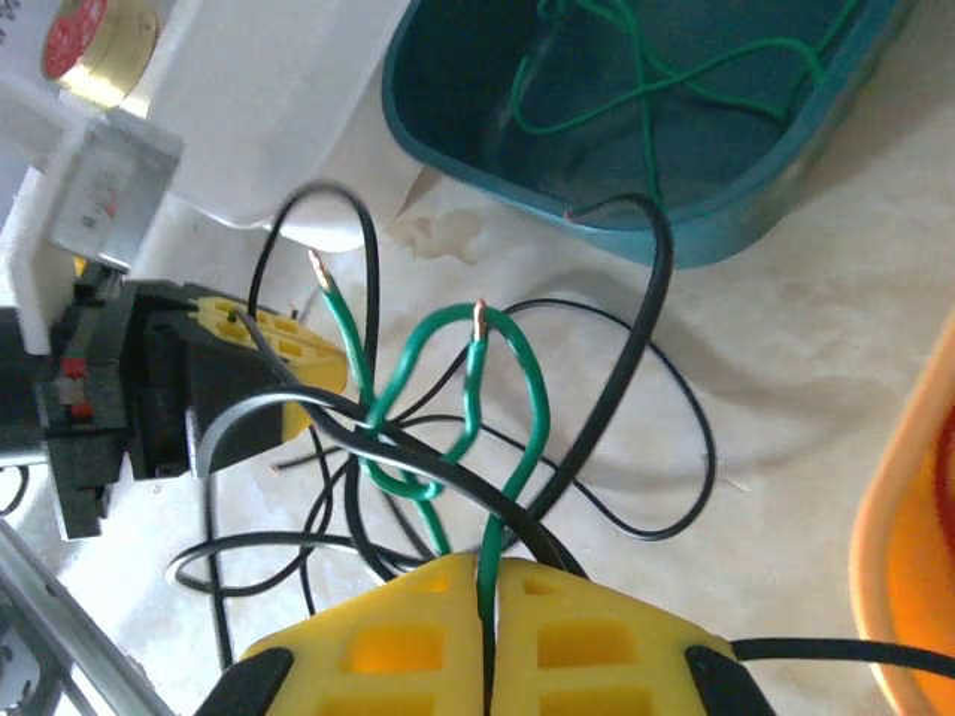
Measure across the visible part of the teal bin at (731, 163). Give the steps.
Actual size ≈ 14.1 cm
Opposite edges: (394, 133), (830, 133)
Size in the image = 830 - 394 = 436 px
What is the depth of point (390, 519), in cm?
26.1
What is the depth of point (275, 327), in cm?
24.0
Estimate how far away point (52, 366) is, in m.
0.17
